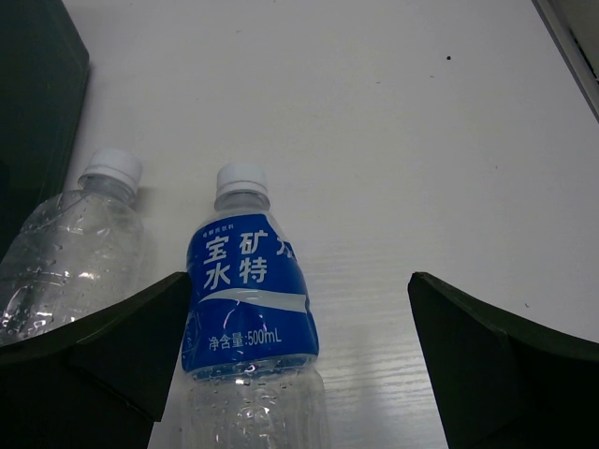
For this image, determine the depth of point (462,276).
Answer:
About 9.1 inches.
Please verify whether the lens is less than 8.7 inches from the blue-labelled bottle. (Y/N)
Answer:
Y.
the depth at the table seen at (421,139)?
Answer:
About 10.9 inches.
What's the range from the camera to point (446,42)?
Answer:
About 12.9 inches.
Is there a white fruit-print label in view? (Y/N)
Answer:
N.
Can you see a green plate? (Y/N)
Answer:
N.
